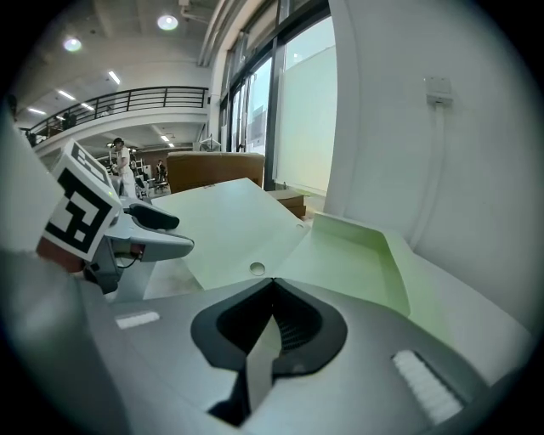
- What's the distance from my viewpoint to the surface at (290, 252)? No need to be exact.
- It's 25 cm away.
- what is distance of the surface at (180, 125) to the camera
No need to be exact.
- I'd estimate 382 cm.
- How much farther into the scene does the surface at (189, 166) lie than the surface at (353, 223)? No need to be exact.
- Roughly 17 cm farther from the camera.
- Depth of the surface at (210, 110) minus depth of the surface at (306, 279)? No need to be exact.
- It's 253 cm farther away.
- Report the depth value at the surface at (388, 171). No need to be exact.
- Approximately 32 cm.
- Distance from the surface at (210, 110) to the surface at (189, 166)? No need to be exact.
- I'd say 375 cm.
